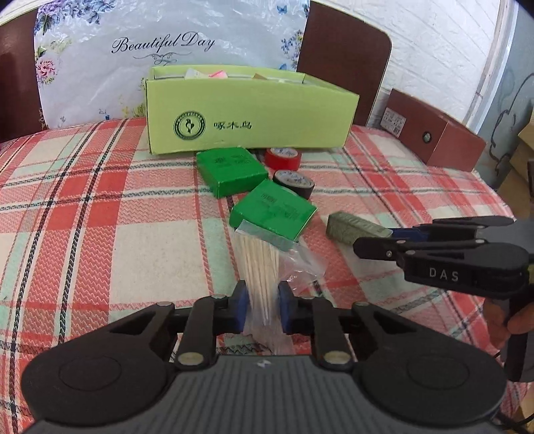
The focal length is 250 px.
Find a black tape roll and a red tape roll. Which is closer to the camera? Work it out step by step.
Black tape roll: pixel (292, 180), depth ≈ 26.3 cm
Red tape roll: pixel (279, 159), depth ≈ 29.8 cm
Compare the depths: 26.3 < 29.8
Answer: black tape roll
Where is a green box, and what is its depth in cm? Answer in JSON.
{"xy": [301, 110], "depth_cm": 28.5}
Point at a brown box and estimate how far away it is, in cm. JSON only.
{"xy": [438, 139], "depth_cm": 38.9}
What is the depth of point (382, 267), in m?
0.225
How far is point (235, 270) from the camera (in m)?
0.193
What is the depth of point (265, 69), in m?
0.371
